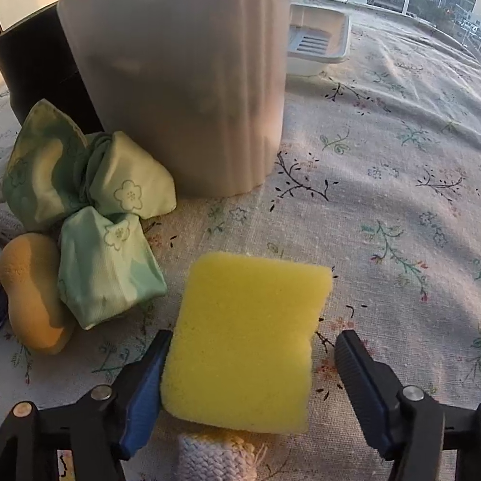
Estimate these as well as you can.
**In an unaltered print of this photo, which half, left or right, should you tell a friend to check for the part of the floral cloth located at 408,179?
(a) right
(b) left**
(a) right

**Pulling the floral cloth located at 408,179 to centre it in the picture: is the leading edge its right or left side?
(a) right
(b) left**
(b) left

